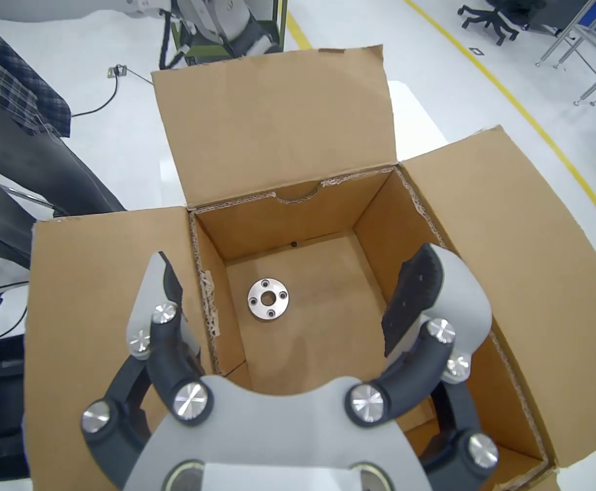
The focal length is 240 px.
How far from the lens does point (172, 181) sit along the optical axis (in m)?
0.398

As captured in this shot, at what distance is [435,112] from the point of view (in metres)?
1.582

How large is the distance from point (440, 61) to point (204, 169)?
2531mm

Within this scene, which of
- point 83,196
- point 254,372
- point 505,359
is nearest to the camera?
point 505,359

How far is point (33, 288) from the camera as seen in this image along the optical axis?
159 millimetres

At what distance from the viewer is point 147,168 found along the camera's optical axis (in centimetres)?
110.2

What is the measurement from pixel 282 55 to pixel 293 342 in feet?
1.120

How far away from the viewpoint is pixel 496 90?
1.801 m

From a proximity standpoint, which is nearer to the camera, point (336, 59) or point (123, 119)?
point (336, 59)

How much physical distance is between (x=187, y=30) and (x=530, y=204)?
0.405 metres

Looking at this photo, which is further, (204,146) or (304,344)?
(304,344)

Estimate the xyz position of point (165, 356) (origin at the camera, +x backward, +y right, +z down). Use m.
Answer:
(-0.071, -0.042, 0.035)

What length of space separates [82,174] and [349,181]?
0.741 meters

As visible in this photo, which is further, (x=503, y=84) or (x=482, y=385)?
(x=503, y=84)

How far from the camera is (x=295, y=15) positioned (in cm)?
190.2

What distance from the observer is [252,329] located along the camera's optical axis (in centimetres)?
32.3

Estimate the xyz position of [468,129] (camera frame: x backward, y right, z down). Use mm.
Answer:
(-1551, 1141, -779)

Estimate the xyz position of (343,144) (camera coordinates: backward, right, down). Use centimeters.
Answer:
(-24.7, 4.6, -10.5)

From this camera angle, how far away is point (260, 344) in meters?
0.318

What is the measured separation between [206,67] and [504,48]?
11.105ft

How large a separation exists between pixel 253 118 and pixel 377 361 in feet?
1.116

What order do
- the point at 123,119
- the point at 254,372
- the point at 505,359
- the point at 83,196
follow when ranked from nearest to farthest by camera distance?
the point at 505,359, the point at 254,372, the point at 83,196, the point at 123,119

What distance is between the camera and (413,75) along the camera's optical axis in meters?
1.728
